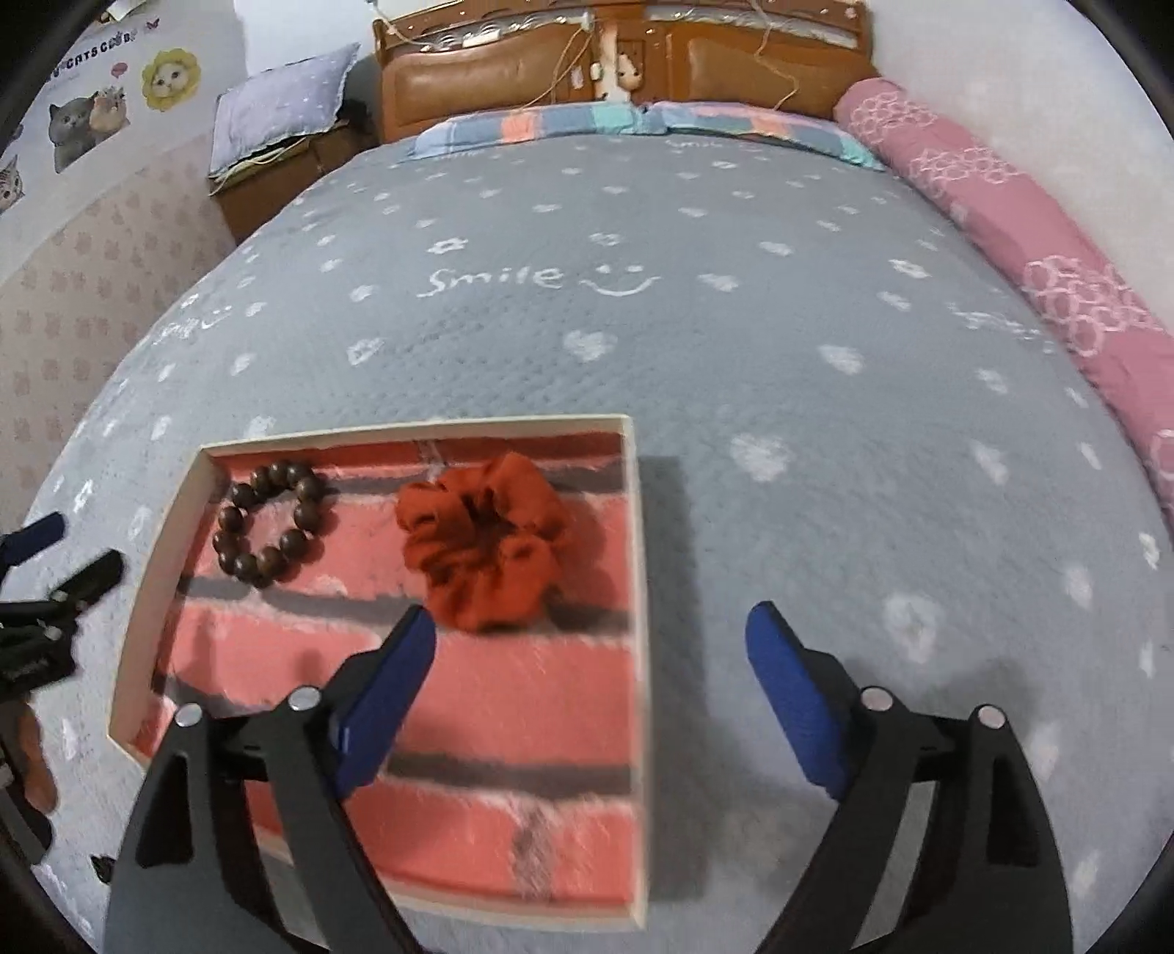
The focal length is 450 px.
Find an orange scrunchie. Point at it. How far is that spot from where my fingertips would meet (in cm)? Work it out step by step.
Where the fingertips would meet: pixel (592, 606), depth: about 12.9 cm
Orange scrunchie: pixel (486, 528), depth: about 21.8 cm
Ahead = object depth - fingertip depth = 21.8 - 12.9 = 8.9 cm
Right of the fingertips: about -5.1 cm
Down from the fingertips: about -1.4 cm
Total distance = sqrt(ahead^2 + right^2 + down^2) = sqrt(8.9^2 + (-5.1)^2 + (-1.4)^2) = 10.4 cm
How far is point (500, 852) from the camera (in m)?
0.14
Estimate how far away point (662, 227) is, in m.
0.48
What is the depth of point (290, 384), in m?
0.34
